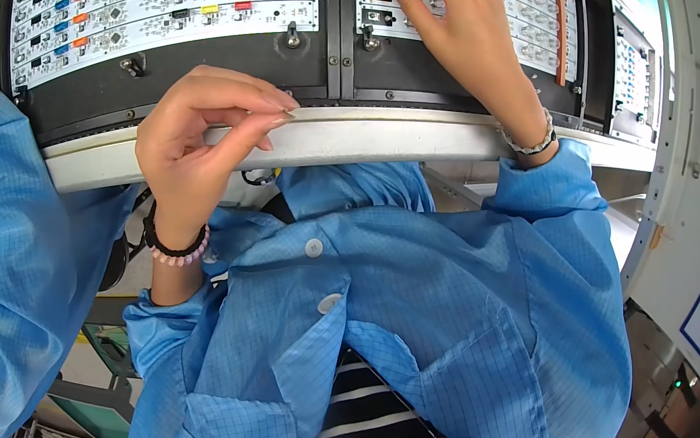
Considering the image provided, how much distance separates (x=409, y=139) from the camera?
0.24 m

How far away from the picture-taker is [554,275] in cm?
19.9

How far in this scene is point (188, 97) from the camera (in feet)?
0.37

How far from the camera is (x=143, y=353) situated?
0.806ft

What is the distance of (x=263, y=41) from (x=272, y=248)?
0.692 ft

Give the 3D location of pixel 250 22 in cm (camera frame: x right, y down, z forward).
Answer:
(-7.0, -14.6, 18.0)

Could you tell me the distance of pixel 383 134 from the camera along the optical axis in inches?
9.31

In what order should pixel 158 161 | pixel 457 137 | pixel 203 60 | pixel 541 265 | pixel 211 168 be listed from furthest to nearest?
pixel 457 137 → pixel 541 265 → pixel 203 60 → pixel 211 168 → pixel 158 161

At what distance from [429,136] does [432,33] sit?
9.1 cm

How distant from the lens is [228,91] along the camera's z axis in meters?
0.12

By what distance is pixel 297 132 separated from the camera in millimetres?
225

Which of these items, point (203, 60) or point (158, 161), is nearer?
point (158, 161)

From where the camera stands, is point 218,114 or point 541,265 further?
point 541,265

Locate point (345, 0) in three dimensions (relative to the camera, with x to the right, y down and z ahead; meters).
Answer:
(0.001, -0.161, 0.181)

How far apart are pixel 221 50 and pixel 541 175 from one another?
0.29 m

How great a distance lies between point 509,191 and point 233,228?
0.36 m

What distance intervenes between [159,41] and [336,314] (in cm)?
23.5

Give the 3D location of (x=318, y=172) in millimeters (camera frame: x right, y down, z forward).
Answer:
(-42, -63, 404)

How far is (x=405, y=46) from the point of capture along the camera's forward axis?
217mm

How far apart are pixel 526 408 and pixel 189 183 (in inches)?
8.91

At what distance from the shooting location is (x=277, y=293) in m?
0.24

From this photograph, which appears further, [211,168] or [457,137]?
[457,137]

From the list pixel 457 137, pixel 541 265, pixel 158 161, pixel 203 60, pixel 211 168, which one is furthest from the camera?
pixel 457 137
